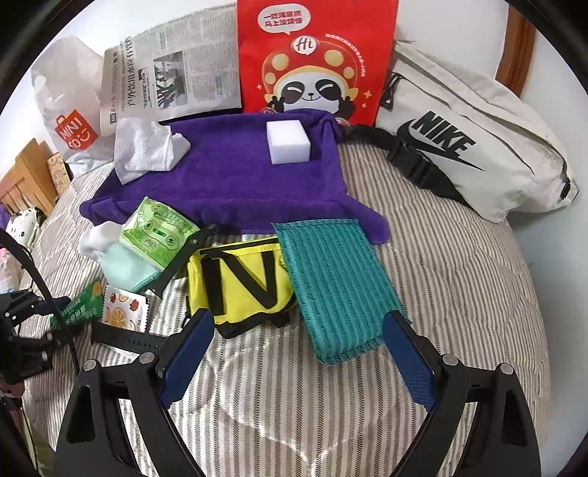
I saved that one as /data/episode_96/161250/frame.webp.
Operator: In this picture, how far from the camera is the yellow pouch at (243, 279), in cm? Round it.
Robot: 18cm
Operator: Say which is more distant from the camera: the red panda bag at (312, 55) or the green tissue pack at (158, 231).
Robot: the red panda bag
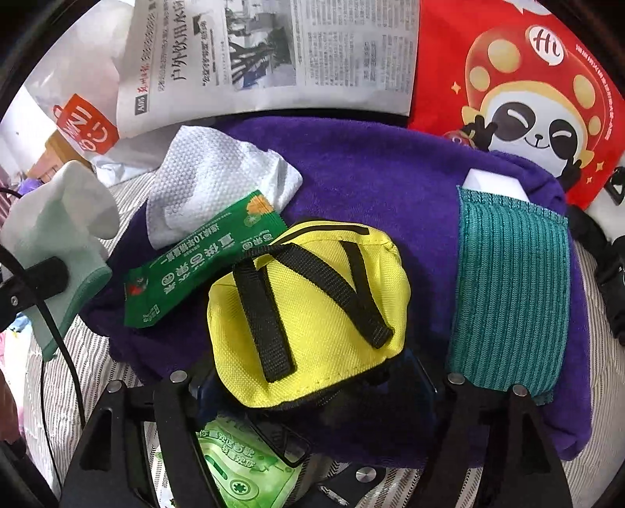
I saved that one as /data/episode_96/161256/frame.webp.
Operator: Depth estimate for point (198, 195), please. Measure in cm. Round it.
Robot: 16cm
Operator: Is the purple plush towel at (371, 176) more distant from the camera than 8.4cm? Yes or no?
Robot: yes
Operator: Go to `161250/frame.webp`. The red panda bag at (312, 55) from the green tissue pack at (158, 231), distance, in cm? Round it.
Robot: 31cm
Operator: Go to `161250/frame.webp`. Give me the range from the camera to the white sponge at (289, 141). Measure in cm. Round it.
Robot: 27cm
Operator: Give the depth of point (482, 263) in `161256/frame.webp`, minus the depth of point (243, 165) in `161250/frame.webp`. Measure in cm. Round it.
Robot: -19cm
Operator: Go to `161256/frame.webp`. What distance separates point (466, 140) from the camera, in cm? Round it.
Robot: 15cm
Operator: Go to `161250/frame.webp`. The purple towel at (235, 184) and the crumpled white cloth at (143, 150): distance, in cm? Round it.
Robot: 16cm
